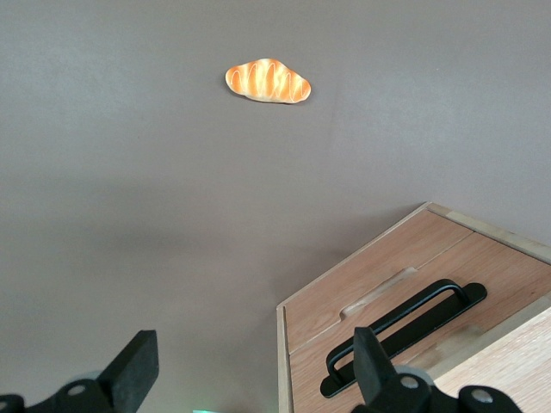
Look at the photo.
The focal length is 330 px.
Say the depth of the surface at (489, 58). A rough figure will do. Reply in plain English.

543 millimeters from the camera.

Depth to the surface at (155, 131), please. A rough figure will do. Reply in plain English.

I'd estimate 554 millimeters.

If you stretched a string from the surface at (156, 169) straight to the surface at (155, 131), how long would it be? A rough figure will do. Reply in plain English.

Estimated: 63 millimeters.

